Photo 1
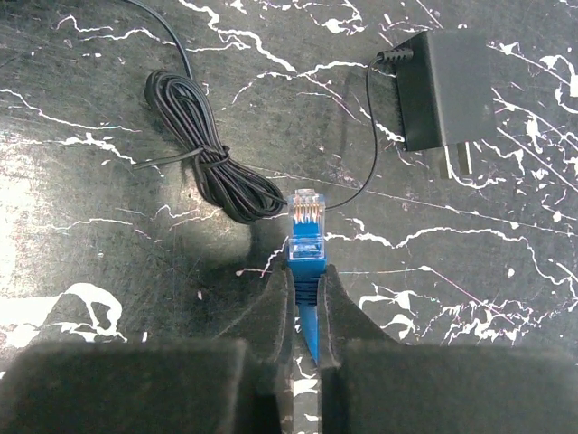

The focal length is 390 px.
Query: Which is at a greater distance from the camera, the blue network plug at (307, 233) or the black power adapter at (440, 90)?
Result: The black power adapter is the more distant one.
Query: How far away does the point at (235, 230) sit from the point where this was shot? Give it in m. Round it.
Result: Maybe 0.16 m.
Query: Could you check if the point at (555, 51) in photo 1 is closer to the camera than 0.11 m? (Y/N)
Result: N.
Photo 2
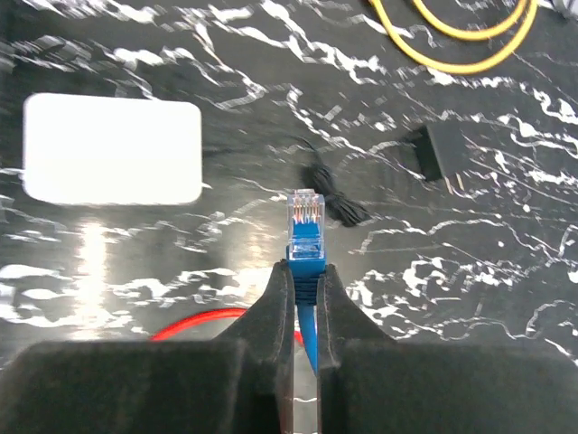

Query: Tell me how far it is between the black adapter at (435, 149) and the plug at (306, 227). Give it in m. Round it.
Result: Roughly 0.23 m in a straight line.
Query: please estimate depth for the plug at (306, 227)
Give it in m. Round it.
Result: Roughly 0.13 m.
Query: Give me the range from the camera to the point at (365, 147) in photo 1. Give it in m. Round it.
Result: 0.18 m or so.
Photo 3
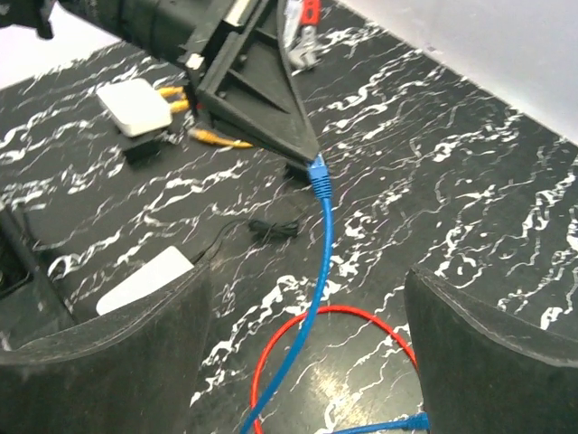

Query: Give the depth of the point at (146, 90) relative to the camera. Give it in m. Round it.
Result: Roughly 0.59 m.
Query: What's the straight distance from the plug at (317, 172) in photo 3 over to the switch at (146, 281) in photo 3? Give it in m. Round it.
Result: approx 0.27 m
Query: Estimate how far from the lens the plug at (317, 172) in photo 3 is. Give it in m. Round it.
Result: Around 0.27 m.
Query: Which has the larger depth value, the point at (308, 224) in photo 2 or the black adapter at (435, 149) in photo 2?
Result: Farther: the black adapter at (435, 149) in photo 2
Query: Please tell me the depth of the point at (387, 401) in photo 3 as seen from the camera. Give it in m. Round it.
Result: 0.39 m or so.
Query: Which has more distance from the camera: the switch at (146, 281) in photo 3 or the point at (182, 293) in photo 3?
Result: The switch at (146, 281) in photo 3 is the farther one.
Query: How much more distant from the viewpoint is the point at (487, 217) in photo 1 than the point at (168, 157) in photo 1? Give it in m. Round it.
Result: It's 0.06 m farther away.
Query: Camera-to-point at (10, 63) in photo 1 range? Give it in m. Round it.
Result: The camera is 0.13 m from the point at (10, 63) in photo 1.
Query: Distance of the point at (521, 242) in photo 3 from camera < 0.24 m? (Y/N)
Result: N.
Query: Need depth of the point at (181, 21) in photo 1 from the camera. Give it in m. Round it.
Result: Approximately 0.15 m.
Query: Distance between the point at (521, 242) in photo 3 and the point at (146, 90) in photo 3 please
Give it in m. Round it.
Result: Roughly 0.57 m.
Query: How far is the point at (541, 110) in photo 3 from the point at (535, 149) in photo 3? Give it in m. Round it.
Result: Around 0.09 m.
